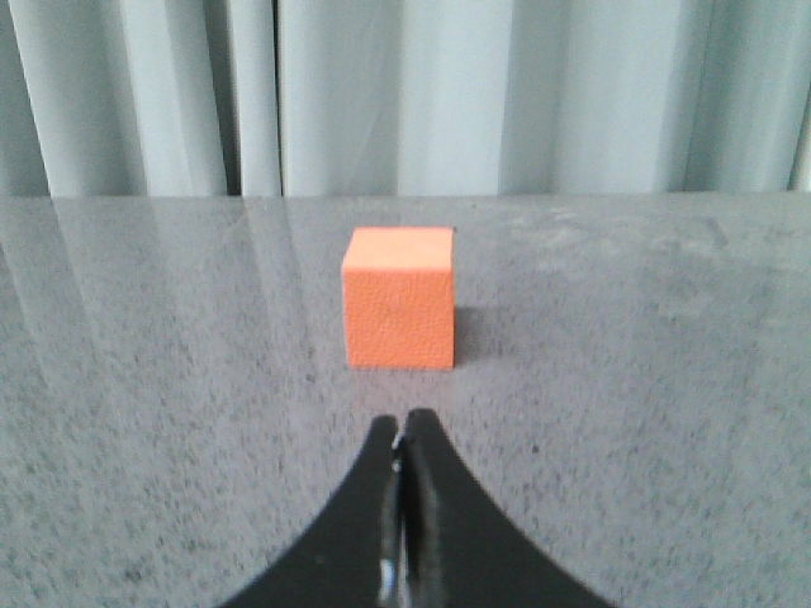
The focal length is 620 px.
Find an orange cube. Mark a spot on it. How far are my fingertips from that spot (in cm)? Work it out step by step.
Where the fingertips would meet: at (417, 460), depth: about 11.7 cm
Orange cube: at (398, 269), depth: about 32.3 cm
Forward = object depth - fingertip depth = 32.3 - 11.7 = 20.6 cm
Right of the fingertips: about -0.4 cm
Down from the fingertips: about -4.2 cm
Total distance = sqrt(forward^2 + right^2 + down^2) = sqrt(20.6^2 + (-0.4)^2 + (-4.2)^2) = 21.0 cm
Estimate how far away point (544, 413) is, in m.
0.305
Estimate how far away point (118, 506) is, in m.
0.254
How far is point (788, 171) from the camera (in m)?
0.652
